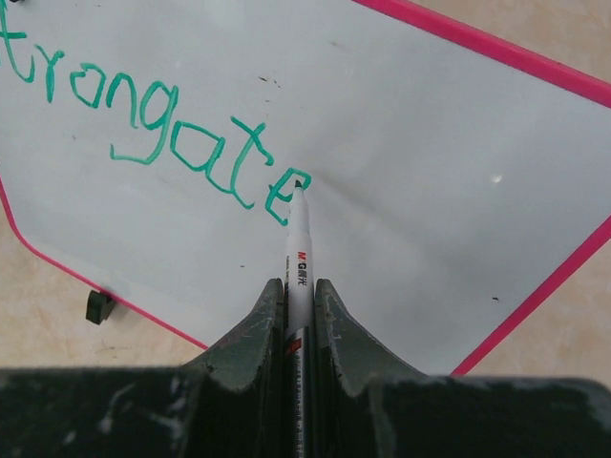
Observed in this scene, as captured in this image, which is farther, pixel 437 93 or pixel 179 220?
pixel 179 220

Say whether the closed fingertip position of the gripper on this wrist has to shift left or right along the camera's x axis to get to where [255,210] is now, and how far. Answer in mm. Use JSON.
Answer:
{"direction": "left", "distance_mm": 27}

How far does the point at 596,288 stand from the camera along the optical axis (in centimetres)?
34.2

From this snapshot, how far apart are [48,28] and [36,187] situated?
4.80 inches

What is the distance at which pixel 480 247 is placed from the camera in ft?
0.597

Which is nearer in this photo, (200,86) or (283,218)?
(200,86)

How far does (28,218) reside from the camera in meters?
0.313

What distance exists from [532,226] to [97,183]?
9.61 inches

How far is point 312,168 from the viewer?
195 mm

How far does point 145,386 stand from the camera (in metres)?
0.033

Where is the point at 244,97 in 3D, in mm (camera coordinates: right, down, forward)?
(-27, -60, 189)

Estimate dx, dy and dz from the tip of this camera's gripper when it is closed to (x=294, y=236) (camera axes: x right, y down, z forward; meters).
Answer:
(-0.004, -0.019, 0.005)

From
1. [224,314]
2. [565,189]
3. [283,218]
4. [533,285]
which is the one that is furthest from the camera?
[224,314]

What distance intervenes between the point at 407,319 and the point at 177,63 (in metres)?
0.174

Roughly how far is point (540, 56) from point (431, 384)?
0.472ft

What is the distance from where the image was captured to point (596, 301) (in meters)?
0.340

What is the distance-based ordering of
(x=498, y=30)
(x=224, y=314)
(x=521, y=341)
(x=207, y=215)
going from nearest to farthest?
(x=207, y=215) < (x=224, y=314) < (x=521, y=341) < (x=498, y=30)

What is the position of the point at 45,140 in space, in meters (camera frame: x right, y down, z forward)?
(-0.160, -0.054, 0.255)

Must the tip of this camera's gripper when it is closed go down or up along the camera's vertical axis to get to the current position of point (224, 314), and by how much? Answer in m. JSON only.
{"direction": "down", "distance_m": 0.039}

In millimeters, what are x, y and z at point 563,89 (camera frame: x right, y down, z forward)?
(88, -48, 138)

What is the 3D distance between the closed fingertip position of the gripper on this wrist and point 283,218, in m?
0.077

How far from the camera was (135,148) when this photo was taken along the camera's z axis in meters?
0.232

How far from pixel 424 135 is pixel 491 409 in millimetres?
148

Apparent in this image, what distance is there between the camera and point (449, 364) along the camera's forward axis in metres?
0.230

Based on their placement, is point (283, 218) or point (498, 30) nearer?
point (283, 218)

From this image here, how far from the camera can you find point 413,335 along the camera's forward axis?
22.9 cm
